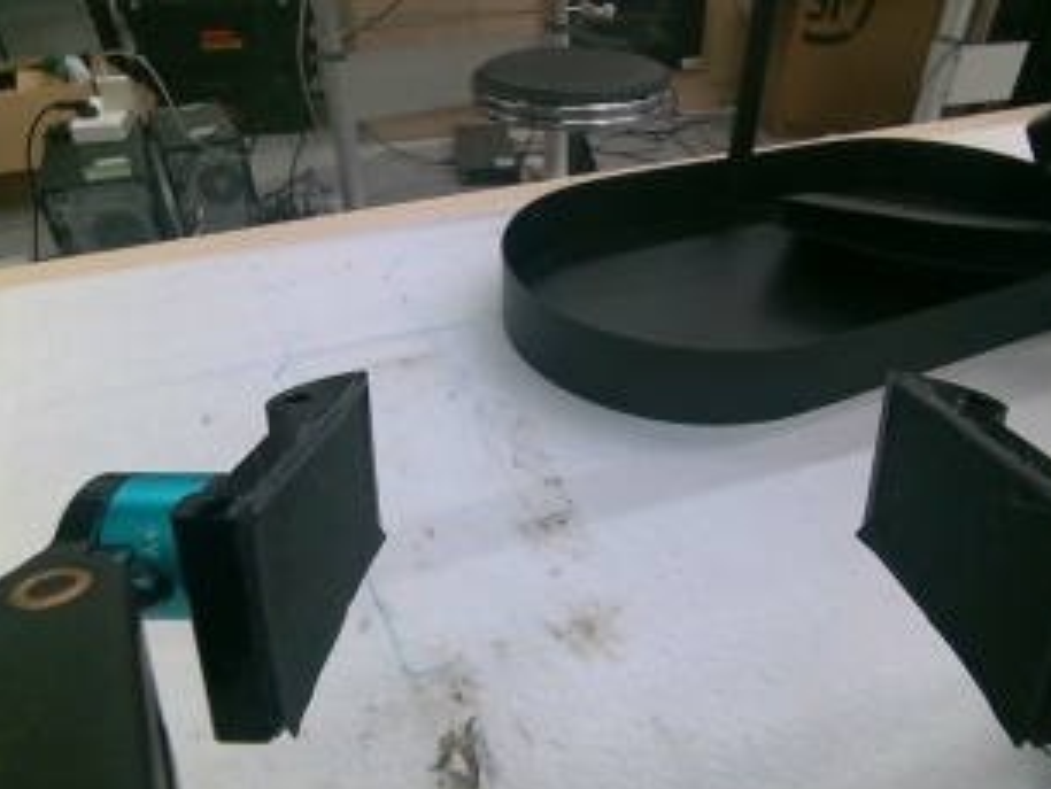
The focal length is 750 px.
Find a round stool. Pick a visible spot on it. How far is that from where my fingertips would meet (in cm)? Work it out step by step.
Where the fingertips would meet: pixel (622, 463), depth ≈ 11.4 cm
Round stool: pixel (556, 91), depth ≈ 104.8 cm
Ahead = object depth - fingertip depth = 104.8 - 11.4 = 93.4 cm
Right of the fingertips ≈ -1.3 cm
Down from the fingertips ≈ -46.1 cm
Distance = √(ahead² + right² + down²) = √(93.4² + (-1.3)² + (-46.1)²) = 104.2 cm
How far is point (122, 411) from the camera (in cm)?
25.7
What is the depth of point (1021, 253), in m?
0.301
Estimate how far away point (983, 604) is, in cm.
8.3
